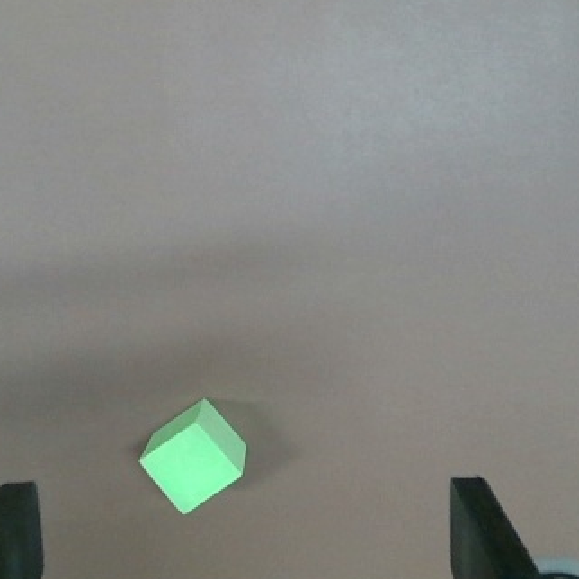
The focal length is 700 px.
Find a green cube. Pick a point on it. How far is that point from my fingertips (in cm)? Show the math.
Where the fingertips would meet: pixel (248, 488), depth ≈ 16.4 cm
Green cube: pixel (195, 455), depth ≈ 55.9 cm
Ahead = object depth - fingertip depth = 55.9 - 16.4 = 39.5 cm
Right of the fingertips ≈ -6.9 cm
Down from the fingertips ≈ 11.8 cm
Straight-line distance = √(ahead² + right² + down²) = √(39.5² + (-6.9)² + 11.8²) = 41.8 cm
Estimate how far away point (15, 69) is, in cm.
58.8
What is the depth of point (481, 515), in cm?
12.9
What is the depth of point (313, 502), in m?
0.627
